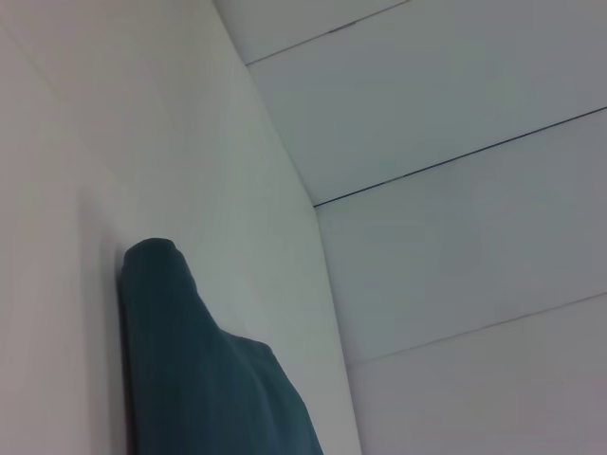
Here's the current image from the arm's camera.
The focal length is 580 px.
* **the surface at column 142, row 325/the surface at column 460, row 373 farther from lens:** the surface at column 460, row 373
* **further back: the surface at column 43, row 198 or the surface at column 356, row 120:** the surface at column 356, row 120
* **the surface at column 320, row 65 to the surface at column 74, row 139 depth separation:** 0.647 metres
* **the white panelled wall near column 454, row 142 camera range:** 1.135 metres
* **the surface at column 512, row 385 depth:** 0.869 metres
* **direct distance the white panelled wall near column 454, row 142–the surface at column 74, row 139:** 0.918 metres
